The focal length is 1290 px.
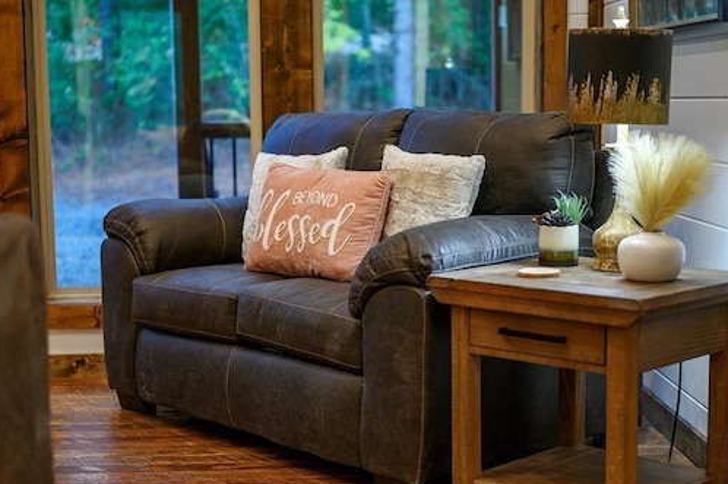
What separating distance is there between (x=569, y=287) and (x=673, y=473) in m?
0.63

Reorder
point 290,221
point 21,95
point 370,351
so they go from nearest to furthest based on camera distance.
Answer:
point 370,351, point 290,221, point 21,95

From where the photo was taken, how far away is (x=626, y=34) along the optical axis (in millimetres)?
2946

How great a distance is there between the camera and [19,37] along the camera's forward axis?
4645mm

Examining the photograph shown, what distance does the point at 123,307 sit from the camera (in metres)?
4.07

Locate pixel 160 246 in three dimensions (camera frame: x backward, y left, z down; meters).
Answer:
(-4.00, 0.63, 0.01)

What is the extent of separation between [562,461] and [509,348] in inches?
17.0

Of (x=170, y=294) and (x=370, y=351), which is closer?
(x=370, y=351)

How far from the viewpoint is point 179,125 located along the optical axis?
4.85 m

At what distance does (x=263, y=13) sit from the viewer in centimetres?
472

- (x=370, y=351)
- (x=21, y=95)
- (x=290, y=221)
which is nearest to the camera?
(x=370, y=351)

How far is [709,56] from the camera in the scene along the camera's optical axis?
11.1ft

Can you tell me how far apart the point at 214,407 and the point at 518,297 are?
4.12ft

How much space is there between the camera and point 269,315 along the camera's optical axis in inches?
138

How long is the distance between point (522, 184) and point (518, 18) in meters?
1.35

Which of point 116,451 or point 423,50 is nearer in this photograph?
point 116,451

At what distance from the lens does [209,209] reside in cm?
415

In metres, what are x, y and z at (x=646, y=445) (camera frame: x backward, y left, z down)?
(-3.67, -0.80, 0.58)

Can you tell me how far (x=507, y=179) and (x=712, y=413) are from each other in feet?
3.02

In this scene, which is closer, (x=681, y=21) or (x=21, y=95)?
(x=681, y=21)

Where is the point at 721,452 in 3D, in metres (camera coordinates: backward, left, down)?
(-3.02, -0.84, 0.49)

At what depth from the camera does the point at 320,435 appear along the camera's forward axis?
11.1ft

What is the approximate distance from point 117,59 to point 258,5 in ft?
1.86
